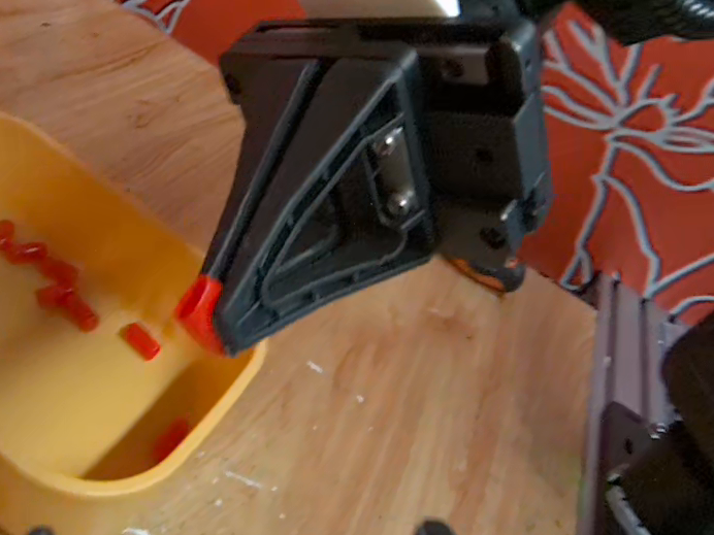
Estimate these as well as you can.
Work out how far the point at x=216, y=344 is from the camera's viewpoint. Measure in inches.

Depth: 7.3 inches.

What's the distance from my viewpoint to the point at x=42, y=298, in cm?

Roughly 39.1 centimetres.

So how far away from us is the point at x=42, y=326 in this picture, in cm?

38.3 centimetres.

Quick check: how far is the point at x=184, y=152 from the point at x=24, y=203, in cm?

I get 19.5 centimetres.

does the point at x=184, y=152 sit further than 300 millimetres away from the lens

yes

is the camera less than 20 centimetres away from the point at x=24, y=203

no

